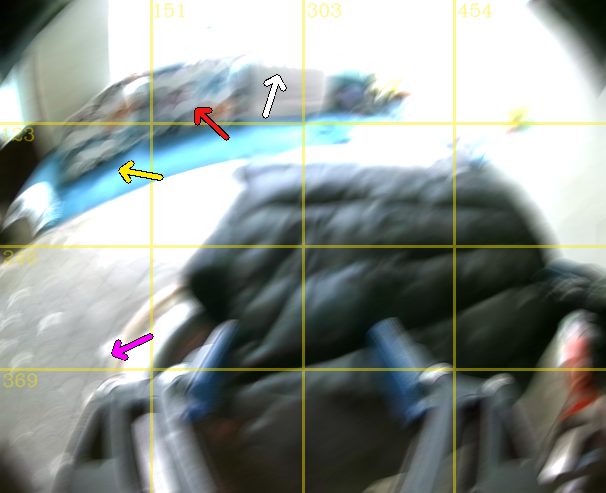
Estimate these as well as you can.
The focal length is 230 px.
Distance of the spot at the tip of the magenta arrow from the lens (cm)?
17.3 cm.
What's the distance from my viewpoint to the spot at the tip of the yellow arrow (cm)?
86.6 cm.
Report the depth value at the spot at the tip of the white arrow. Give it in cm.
114.6 cm.
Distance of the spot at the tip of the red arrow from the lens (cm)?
110.2 cm.
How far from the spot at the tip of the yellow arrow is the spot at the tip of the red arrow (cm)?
58.6 cm.
